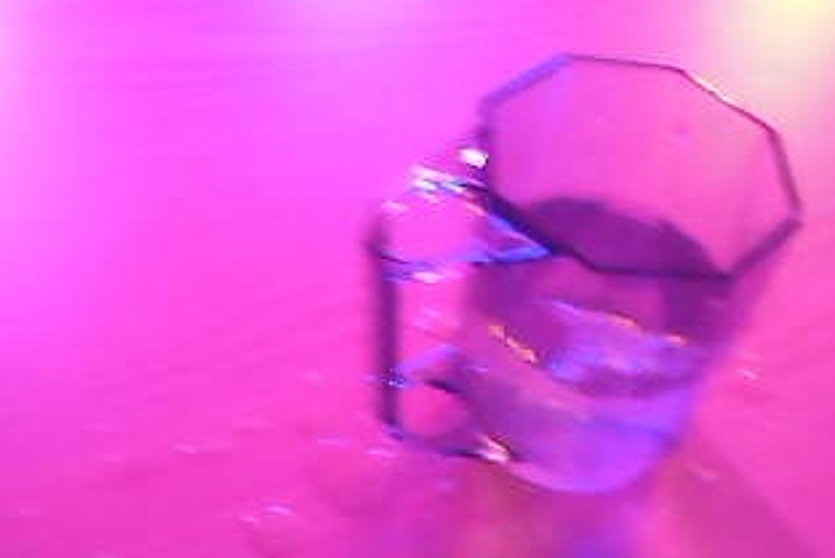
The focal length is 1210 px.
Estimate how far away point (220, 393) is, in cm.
35.2
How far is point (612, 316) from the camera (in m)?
0.281
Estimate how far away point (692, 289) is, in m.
0.273
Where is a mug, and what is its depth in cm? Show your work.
Pixel: (612, 214)
Endpoints: (458, 451), (670, 68)
Size in the image = sqrt((670 - 458)**2 + (451 - 68)**2) = 438 px
Physical size ~ 12.2 cm
Depth = focal length * physical size / size in the image = 1210 * 12.2 / 438 = 33.7 cm
